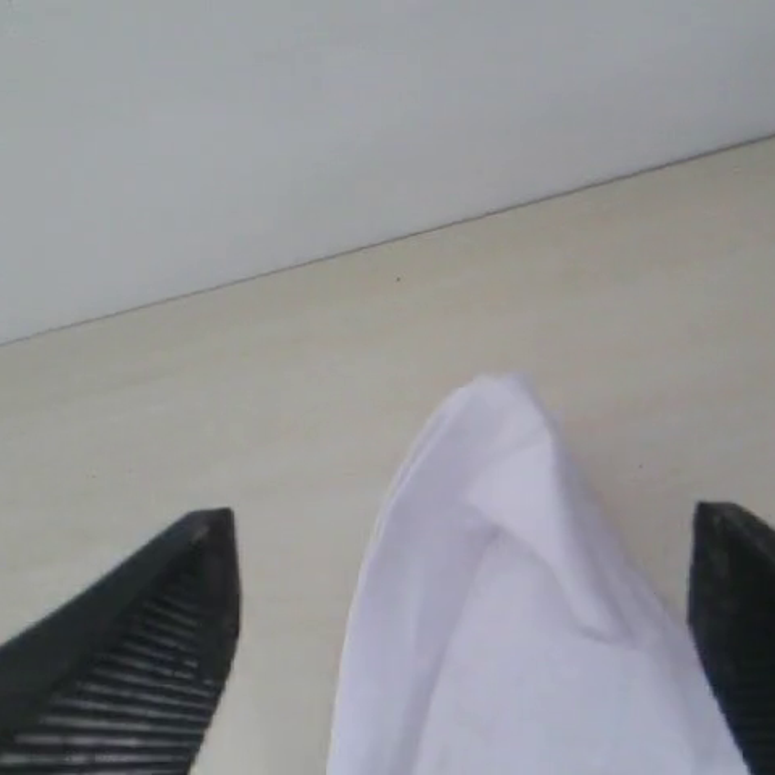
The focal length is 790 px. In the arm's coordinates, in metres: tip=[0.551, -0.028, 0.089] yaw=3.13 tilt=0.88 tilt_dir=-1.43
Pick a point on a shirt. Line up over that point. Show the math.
Shirt: pixel (509, 614)
Where the gripper would land: (541, 673)
Error right in the picture ≈ -0.008 m
Error up in the picture ≈ 0.017 m
Picture right, in the arm's axes = (cos(yaw), sin(yaw)) = (cos(3.13), sin(3.13)) = (-1.000, 0.012)
Picture up, in the arm's axes = (-sin(yaw), cos(yaw)) = (-0.012, -1.000)
Move = error right × picture right + error up × picture up = -0.008 × (-1.000, 0.012) + 0.017 × (-0.012, -1.000) = (0.008, -0.017) m
Target = tip + move = (0.551, -0.028) + (0.008, -0.017) = (0.559, -0.045) m
Length of the move = √(0.008² + (-0.017)²) = 0.019 m
Lined up already (within 0.02 m)? 0.019 < 0.02, so yes
